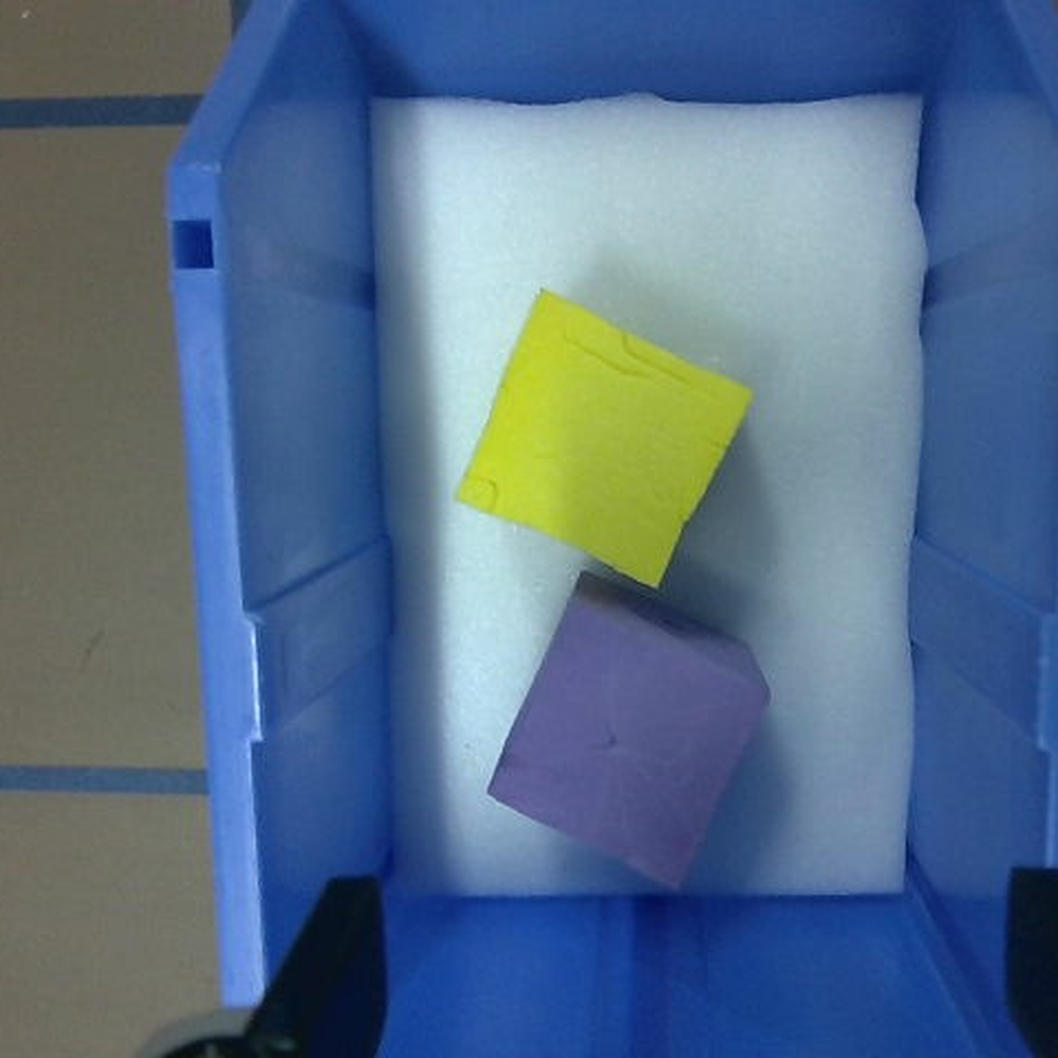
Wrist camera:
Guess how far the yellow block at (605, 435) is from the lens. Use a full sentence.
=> The estimated depth of the yellow block at (605, 435) from the camera is 266 mm.
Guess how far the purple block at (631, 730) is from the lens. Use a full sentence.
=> The estimated depth of the purple block at (631, 730) from the camera is 274 mm.
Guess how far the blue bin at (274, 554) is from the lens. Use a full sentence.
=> The estimated depth of the blue bin at (274, 554) from the camera is 248 mm.
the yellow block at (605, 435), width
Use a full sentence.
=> A gripper closing on the yellow block at (605, 435) needs an opening of about 60 mm.
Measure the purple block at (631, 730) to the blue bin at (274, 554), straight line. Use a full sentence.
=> A string stretched from the purple block at (631, 730) to the blue bin at (274, 554) would measure 103 mm.
